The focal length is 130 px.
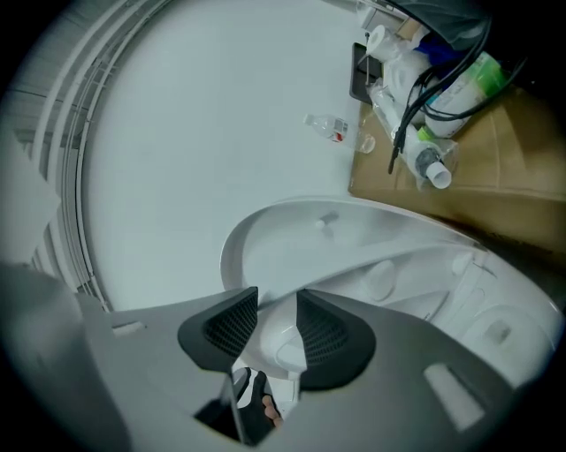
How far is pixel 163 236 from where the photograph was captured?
495 millimetres

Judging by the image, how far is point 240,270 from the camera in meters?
0.281

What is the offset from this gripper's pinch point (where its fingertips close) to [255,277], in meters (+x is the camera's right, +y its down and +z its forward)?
(-0.050, 0.064, 0.173)

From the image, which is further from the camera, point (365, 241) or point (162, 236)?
point (162, 236)

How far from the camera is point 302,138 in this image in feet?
1.349

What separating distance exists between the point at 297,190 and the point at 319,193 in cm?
7.9

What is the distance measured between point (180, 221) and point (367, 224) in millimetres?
626

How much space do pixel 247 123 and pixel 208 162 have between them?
0.658 feet

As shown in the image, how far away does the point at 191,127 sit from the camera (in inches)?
15.50

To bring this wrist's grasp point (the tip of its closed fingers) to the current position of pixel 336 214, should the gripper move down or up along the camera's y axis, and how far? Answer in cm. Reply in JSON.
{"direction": "up", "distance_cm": 7.0}

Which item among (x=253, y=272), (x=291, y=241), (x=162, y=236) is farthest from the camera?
(x=162, y=236)

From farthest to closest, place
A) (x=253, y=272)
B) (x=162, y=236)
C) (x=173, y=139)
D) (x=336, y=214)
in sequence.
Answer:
(x=162, y=236) > (x=173, y=139) > (x=253, y=272) > (x=336, y=214)

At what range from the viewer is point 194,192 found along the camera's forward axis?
45.4 cm

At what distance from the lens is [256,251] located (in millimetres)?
259

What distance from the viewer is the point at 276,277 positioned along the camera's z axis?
0.267 metres

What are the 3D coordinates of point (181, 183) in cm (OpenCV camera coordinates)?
(-39.3, -16.4, 44.4)

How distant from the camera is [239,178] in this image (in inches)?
17.47

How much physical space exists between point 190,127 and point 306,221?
57.3 centimetres

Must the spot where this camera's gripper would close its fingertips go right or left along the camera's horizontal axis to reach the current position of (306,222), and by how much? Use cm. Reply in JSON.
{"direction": "right", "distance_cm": 4.9}

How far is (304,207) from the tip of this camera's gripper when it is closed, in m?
0.137

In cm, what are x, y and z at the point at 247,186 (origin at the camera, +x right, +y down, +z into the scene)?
(-12.0, -13.3, 45.1)

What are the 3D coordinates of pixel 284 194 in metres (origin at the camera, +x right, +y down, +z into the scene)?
(0.011, -0.104, 0.455)

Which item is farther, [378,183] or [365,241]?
[378,183]

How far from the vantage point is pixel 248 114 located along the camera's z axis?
39.0 cm

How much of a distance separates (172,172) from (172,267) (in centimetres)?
44.7

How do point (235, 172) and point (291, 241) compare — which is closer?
point (291, 241)

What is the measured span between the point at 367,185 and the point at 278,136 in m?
0.329
